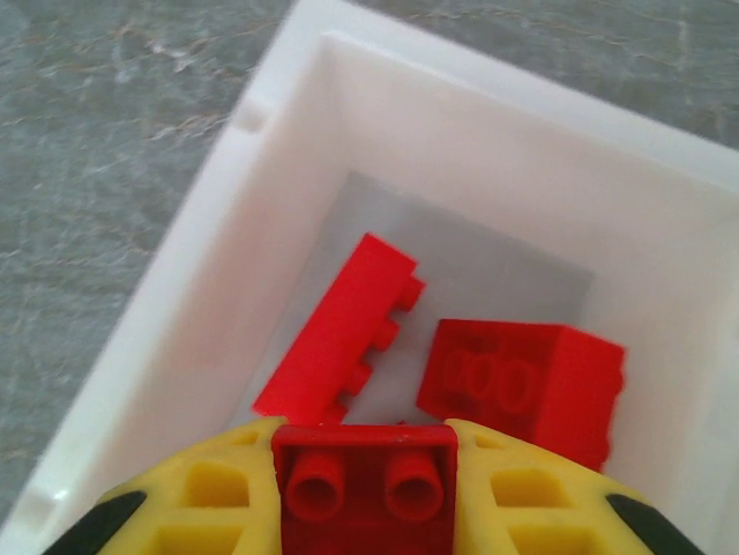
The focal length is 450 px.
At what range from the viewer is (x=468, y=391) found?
129 millimetres

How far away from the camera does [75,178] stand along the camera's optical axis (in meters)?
0.18

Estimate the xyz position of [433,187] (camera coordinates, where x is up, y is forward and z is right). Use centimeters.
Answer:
(3.0, 16.0, 2.1)

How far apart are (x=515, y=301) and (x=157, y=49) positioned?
0.594ft

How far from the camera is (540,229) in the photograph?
6.04 inches

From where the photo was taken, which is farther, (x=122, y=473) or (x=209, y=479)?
(x=122, y=473)

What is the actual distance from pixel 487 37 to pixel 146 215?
0.16 m

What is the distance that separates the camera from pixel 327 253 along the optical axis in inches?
6.68

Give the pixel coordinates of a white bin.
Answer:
[230,266]

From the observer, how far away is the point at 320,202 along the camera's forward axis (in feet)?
0.53

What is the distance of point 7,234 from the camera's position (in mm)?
179

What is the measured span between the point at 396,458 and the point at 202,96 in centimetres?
17.4

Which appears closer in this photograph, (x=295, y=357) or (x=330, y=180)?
(x=295, y=357)

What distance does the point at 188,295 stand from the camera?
0.10m

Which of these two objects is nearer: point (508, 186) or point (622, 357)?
point (622, 357)

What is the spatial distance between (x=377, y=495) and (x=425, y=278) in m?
0.11

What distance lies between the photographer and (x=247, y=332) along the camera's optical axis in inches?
5.67

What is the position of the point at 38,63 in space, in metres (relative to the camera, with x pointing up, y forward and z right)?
(0.090, 0.192, -0.144)

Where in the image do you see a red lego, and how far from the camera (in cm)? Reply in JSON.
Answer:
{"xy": [365, 491], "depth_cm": 6.8}
